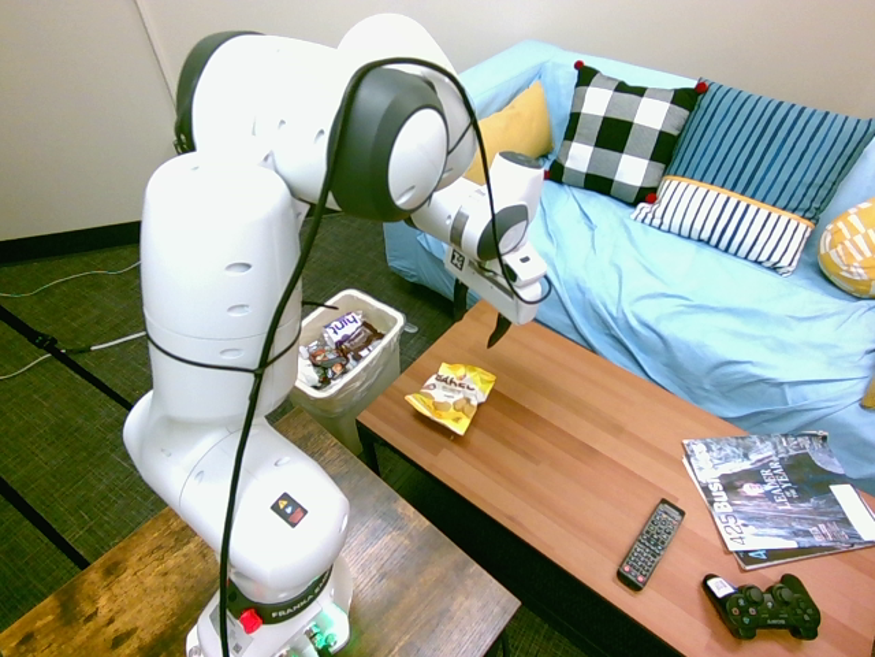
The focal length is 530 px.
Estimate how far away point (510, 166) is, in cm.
74.8
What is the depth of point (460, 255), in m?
0.94
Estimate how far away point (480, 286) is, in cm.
91.8
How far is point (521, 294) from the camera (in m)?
0.84
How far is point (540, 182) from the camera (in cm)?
77.7
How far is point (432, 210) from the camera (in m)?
0.75
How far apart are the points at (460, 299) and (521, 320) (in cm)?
15.8
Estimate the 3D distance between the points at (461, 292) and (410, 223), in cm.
22.1
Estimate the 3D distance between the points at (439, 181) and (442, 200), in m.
0.20
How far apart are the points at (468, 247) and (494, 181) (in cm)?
9.9
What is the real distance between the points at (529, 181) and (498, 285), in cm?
19.2
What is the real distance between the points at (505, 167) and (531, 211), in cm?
8.3
